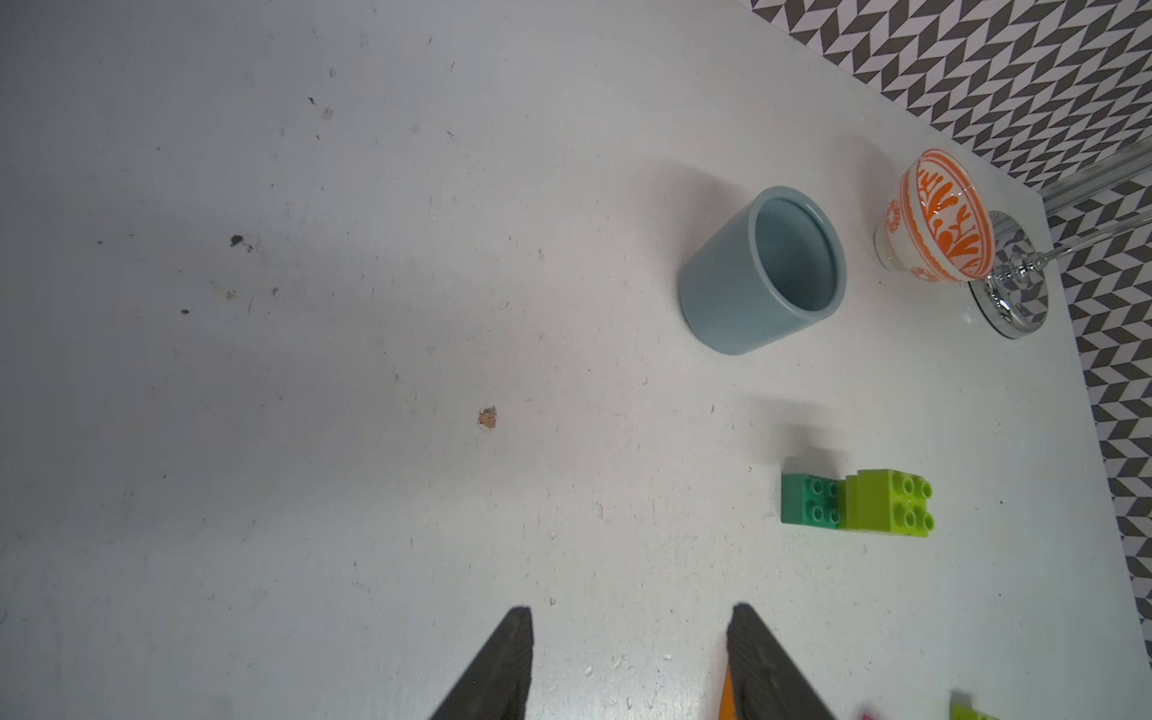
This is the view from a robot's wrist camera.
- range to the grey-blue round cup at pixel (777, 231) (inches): 10
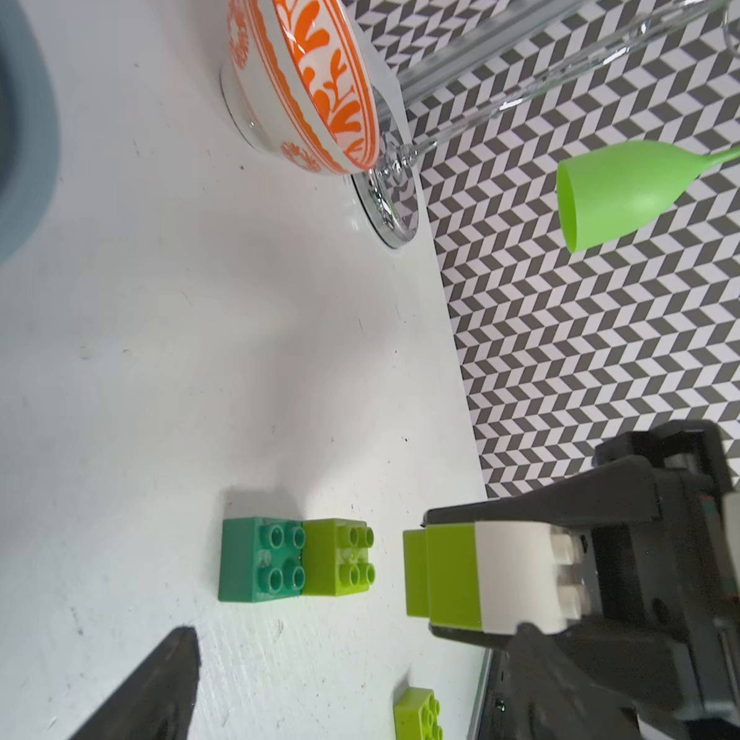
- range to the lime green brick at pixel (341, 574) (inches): 8
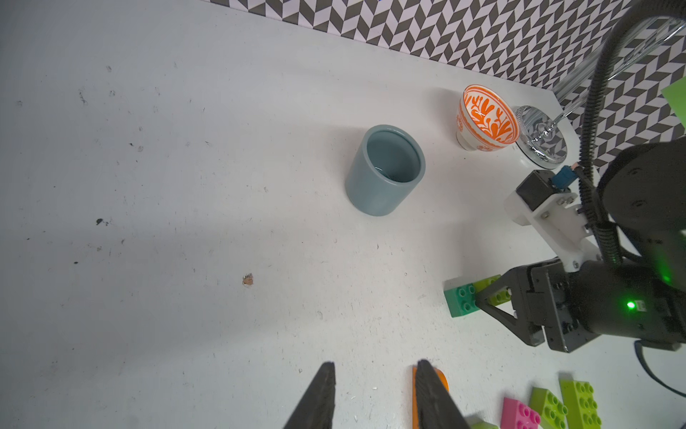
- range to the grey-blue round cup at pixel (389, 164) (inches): 12
